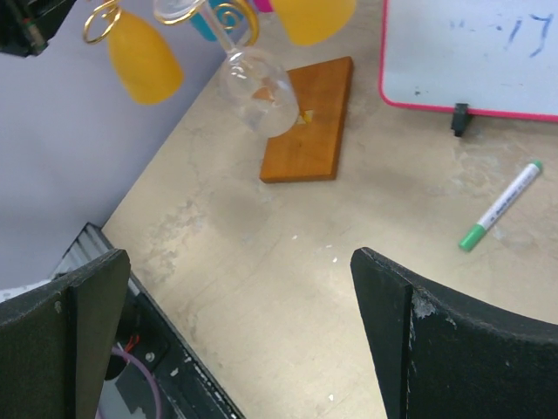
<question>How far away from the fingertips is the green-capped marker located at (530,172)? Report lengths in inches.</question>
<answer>16.1 inches.</answer>
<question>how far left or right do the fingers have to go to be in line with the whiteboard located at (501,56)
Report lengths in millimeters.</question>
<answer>Right: 280 millimeters.</answer>
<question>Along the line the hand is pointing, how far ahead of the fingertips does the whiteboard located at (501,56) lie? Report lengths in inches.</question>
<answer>11.9 inches.</answer>
